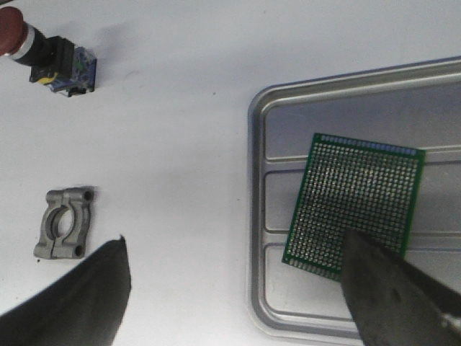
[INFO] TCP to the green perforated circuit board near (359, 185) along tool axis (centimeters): 8.7
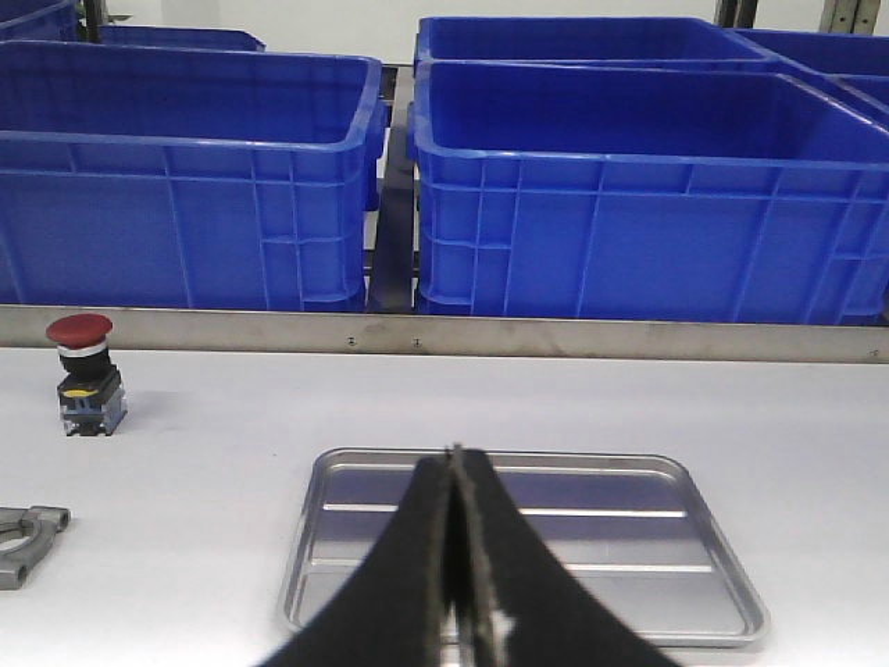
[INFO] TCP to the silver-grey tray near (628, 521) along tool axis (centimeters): 24.0
